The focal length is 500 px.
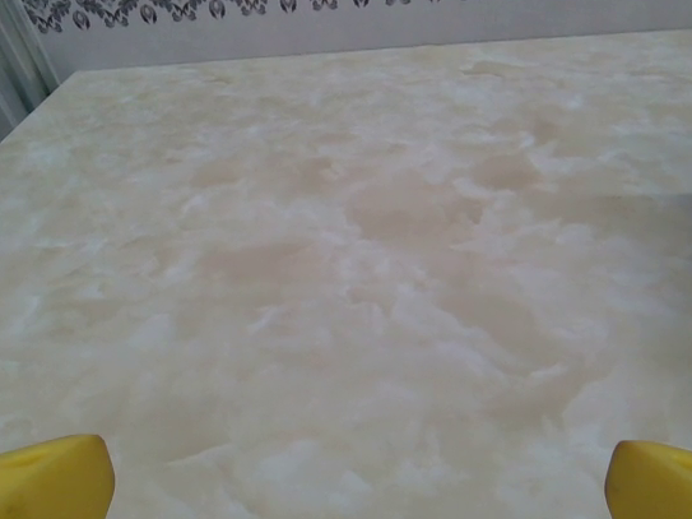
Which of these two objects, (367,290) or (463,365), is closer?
(463,365)

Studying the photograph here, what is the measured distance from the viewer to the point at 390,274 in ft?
0.764

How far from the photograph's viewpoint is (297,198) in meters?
0.285

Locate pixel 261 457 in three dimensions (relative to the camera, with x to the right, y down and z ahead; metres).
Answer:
(-0.029, 0.069, 0.171)

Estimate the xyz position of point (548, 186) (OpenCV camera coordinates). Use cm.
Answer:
(11.0, -3.9, 27.1)

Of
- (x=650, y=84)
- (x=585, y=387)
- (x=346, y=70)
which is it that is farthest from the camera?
(x=346, y=70)

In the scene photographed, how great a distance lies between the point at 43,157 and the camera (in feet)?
1.153

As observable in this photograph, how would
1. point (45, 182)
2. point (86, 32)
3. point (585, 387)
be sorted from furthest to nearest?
point (86, 32) → point (45, 182) → point (585, 387)

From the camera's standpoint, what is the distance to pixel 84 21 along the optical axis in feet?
1.438

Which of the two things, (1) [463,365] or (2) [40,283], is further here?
(2) [40,283]

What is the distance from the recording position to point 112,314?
0.230 m

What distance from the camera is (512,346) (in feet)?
0.643

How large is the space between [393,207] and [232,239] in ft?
0.283

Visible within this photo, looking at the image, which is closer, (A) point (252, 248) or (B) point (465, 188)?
(A) point (252, 248)

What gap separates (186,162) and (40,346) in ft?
0.491

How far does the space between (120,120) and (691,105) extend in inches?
15.69

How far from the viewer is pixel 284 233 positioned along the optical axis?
0.263 meters

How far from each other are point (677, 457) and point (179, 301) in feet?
0.664

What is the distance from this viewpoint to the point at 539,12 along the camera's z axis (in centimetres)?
41.3

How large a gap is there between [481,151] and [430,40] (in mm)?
178

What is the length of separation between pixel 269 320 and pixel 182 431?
58 mm

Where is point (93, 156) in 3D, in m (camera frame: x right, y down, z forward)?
(-0.172, -0.070, 0.345)

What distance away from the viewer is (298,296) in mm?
228
